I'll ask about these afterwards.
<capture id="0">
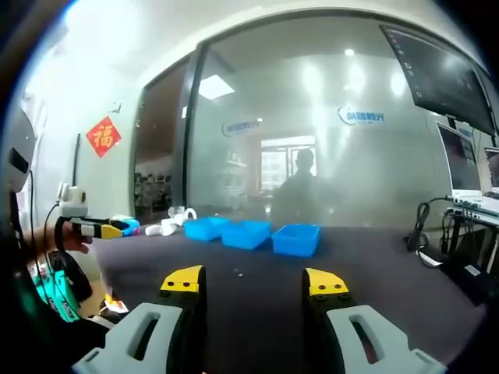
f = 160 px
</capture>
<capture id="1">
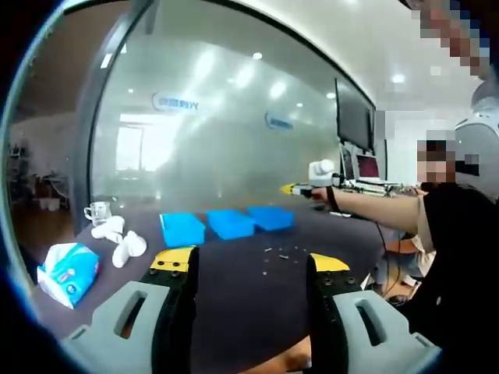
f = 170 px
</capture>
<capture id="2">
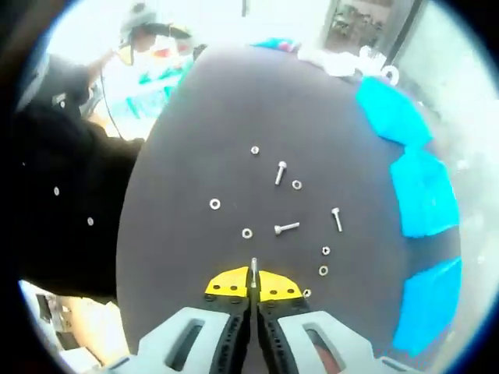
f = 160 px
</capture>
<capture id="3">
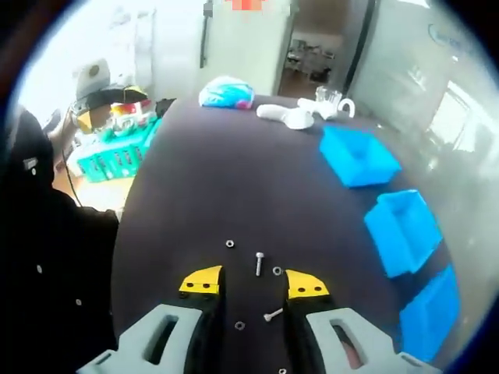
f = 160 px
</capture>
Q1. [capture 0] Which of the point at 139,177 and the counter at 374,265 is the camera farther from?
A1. I think the point at 139,177.

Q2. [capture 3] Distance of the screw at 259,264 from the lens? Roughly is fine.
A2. Approximately 16 centimetres.

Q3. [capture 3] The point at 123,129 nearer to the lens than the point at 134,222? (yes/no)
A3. no

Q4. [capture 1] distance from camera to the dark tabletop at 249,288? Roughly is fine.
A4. Looks like 25 centimetres.

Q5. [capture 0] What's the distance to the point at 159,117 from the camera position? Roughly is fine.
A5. About 123 centimetres.

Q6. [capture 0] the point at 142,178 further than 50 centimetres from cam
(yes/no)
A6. yes

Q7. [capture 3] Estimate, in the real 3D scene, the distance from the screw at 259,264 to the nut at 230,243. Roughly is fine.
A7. About 4 centimetres, straight-line.

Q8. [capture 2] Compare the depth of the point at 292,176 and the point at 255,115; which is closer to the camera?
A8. It looks like the point at 292,176 is nearer.

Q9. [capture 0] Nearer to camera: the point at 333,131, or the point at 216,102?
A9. The point at 333,131 is closer to the camera.

